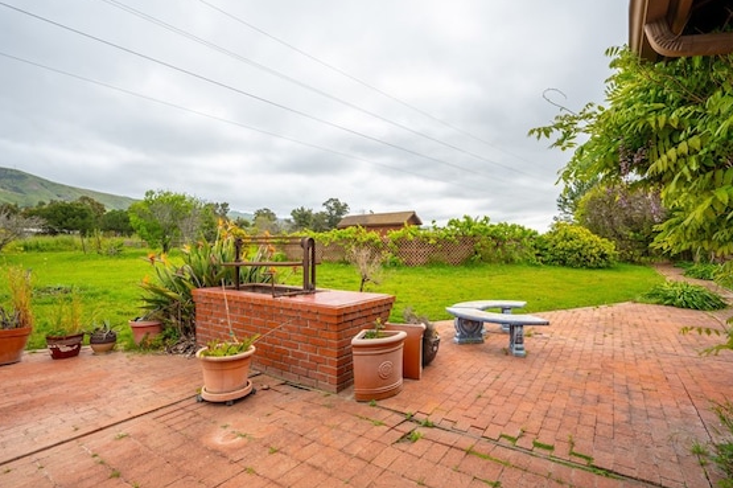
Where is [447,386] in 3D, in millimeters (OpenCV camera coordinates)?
(780, 1406, 3266)

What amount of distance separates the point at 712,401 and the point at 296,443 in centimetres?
355

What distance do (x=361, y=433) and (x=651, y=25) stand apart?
2756mm

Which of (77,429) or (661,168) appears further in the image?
(77,429)

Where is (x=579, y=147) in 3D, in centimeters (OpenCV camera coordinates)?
(134, -60, 218)

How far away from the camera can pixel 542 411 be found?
2803 millimetres

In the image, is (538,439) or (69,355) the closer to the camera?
(538,439)

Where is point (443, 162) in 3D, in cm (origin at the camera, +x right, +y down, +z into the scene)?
(527, -567, 2370)

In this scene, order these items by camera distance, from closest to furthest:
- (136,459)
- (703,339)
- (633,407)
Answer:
(136,459) < (633,407) < (703,339)

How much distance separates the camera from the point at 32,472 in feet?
6.40

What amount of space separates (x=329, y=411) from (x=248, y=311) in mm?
1548

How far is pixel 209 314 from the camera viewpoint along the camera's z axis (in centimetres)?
414

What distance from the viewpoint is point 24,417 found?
265 centimetres

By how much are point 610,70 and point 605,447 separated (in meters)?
2.52

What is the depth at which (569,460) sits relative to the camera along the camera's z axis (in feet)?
6.99

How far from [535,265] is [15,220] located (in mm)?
25328

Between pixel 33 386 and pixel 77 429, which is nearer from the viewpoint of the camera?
pixel 77 429

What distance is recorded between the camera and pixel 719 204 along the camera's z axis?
1595 mm

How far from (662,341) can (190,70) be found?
38.9ft

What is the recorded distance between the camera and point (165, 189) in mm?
24234

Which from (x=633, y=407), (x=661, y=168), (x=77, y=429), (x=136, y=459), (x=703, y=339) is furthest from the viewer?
(x=703, y=339)

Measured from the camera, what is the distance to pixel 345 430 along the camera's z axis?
2.44 meters

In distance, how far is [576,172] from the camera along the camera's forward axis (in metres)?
2.15
